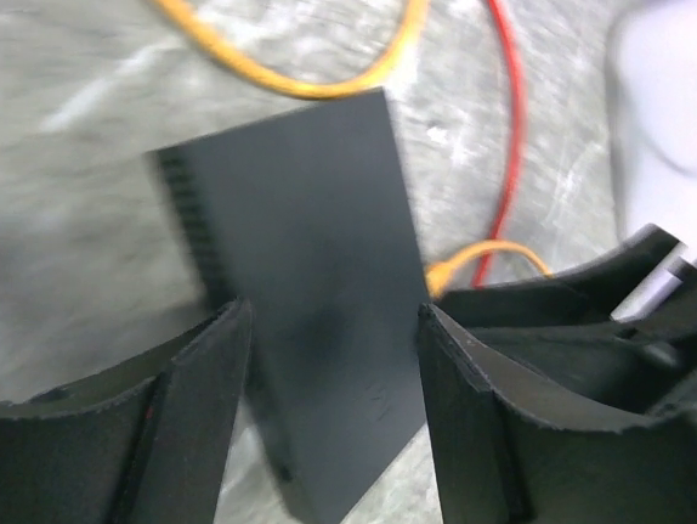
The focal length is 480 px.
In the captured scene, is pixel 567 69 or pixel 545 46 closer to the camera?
pixel 545 46

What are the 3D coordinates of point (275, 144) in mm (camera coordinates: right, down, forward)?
(-25, -40, 160)

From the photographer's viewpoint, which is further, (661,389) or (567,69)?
(567,69)

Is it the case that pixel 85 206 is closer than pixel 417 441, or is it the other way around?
pixel 85 206

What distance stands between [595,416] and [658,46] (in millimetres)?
533

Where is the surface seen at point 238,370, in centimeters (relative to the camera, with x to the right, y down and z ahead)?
(-3.2, 3.1, 13.8)

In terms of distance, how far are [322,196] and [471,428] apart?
0.109 m

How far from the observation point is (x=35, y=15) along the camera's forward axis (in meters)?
0.129

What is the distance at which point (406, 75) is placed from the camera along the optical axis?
25.0 centimetres

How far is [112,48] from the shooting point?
143mm

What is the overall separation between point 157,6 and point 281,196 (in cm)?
7.3

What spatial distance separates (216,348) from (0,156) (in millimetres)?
78

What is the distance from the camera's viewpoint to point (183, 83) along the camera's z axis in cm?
16.1

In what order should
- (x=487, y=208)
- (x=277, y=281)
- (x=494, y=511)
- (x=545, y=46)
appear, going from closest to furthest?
(x=494, y=511)
(x=277, y=281)
(x=487, y=208)
(x=545, y=46)

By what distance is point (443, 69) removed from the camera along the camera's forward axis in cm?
27.5

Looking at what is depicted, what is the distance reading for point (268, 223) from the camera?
159 millimetres

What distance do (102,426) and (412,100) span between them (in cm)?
23.0

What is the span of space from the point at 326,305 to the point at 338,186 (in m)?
0.045

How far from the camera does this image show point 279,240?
163 mm

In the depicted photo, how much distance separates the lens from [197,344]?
10.5cm

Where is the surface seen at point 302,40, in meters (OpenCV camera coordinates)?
(-0.019, -0.093, 0.198)

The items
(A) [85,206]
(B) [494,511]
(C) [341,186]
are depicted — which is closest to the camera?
(B) [494,511]

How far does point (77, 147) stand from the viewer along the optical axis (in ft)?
0.453
